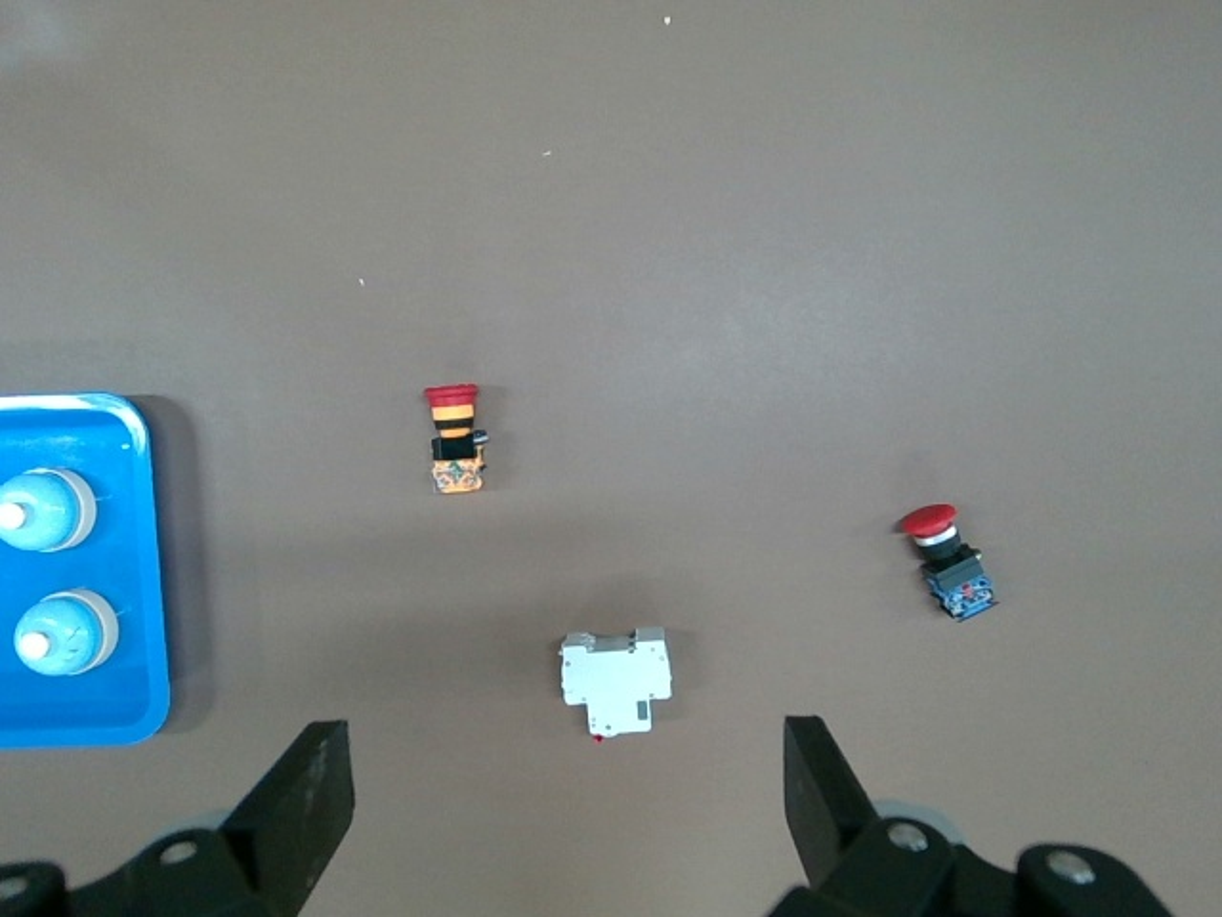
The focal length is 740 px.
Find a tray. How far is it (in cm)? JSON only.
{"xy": [90, 434], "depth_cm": 56.3}
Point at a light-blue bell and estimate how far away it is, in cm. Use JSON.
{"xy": [48, 507], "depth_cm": 53.6}
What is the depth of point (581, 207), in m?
0.540
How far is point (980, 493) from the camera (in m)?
0.542
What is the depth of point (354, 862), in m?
0.582
